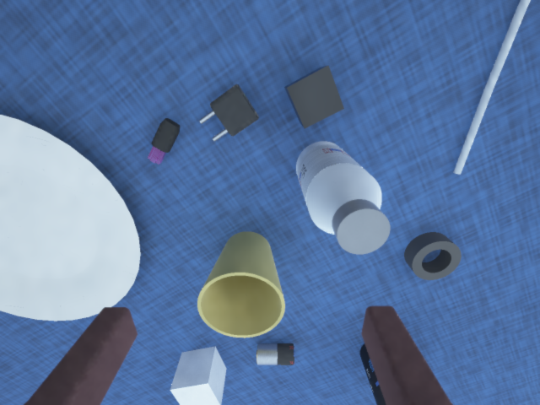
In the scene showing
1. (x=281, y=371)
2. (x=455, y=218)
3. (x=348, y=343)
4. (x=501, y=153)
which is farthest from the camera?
(x=281, y=371)

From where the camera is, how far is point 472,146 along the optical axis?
10.14 inches

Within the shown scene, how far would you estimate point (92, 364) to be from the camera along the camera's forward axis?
0.076m

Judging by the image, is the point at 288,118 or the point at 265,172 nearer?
the point at 288,118

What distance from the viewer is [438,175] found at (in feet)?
0.886

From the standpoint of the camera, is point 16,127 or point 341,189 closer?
point 341,189

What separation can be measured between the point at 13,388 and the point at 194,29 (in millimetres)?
582

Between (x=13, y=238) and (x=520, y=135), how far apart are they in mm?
538

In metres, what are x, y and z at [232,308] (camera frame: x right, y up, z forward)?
(-0.038, -0.107, 0.266)

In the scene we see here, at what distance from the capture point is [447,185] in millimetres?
274

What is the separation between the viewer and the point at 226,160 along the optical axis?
26.2 centimetres

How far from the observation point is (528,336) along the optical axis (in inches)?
14.60

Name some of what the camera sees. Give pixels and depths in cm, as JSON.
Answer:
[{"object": "cup", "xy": [243, 294], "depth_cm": 28.3}, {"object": "plate", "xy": [59, 229], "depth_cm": 28.8}, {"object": "cube", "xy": [315, 96], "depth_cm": 20.5}, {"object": "battery", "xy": [275, 354], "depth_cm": 35.1}, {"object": "plug", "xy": [232, 111], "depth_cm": 22.9}, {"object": "bottle", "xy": [342, 197], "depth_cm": 16.1}]

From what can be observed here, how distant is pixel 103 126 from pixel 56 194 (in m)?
0.092

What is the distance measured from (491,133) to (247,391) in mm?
472

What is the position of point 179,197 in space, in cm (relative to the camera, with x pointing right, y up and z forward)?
(-9.6, 0.5, 27.8)

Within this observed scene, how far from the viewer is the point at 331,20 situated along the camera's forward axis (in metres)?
0.214

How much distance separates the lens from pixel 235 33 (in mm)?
217
